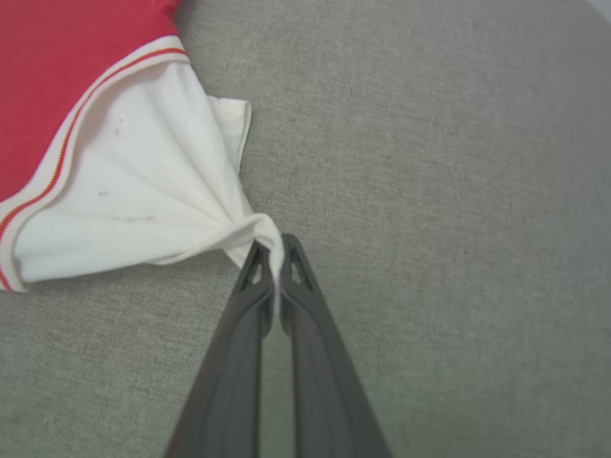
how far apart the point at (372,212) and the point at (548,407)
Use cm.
12.9
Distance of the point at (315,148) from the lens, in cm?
16.8
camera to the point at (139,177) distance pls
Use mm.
128
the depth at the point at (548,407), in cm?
15.9
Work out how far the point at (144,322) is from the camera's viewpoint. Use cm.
13.0
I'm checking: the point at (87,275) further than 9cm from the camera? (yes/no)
Yes.
